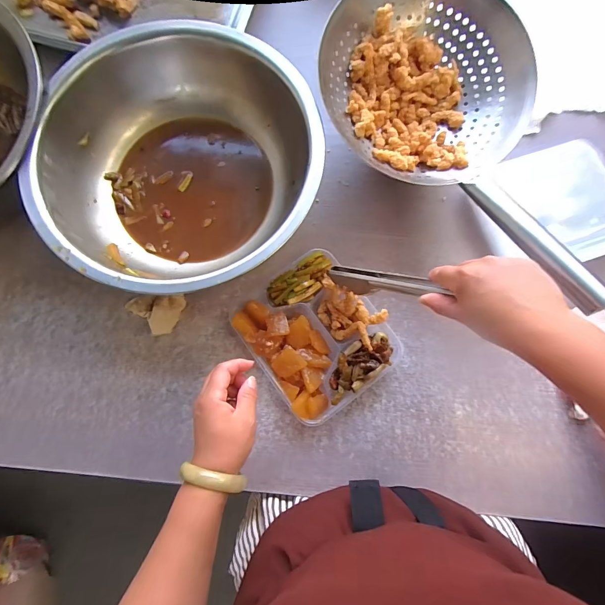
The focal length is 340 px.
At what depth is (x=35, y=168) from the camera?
17.31 inches

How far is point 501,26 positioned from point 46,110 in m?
0.639

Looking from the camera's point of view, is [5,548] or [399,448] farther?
[5,548]

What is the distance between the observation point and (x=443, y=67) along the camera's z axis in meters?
0.506

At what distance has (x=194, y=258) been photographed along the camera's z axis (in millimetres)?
538

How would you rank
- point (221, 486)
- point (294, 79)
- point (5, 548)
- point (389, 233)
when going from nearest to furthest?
point (221, 486)
point (294, 79)
point (389, 233)
point (5, 548)

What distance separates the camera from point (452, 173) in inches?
19.09

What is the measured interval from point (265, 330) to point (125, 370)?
22.2cm

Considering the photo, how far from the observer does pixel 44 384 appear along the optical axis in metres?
0.488

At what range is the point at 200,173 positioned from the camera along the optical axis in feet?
1.832

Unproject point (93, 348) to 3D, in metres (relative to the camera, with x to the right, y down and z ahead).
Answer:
(-0.321, 0.071, 0.503)

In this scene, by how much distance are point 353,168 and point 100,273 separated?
0.419 m

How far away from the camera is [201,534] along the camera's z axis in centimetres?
31.7

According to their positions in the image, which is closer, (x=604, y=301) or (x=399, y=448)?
(x=604, y=301)

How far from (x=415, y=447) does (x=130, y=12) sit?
900mm

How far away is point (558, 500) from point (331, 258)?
0.470 metres

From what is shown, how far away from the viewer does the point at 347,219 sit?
57.0 centimetres

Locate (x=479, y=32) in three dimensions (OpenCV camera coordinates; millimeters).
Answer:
(254, -389, 503)

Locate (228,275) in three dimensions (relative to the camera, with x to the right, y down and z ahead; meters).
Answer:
(-0.092, -0.033, 0.414)

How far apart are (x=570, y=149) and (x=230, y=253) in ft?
1.851

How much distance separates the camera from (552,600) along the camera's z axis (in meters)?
0.190

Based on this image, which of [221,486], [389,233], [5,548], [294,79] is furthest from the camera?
[5,548]

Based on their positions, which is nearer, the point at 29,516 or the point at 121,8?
the point at 121,8
